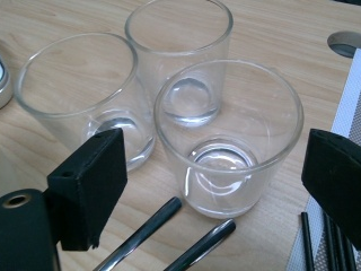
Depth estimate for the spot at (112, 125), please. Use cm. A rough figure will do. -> 15 centimeters
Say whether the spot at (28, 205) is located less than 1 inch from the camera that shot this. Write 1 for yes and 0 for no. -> 0
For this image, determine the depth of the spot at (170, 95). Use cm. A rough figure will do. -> 14 centimeters
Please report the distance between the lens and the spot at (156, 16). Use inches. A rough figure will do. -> 8 inches
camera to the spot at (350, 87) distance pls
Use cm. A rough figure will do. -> 23 centimeters
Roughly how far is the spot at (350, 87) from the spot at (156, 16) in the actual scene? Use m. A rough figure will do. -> 0.19 meters
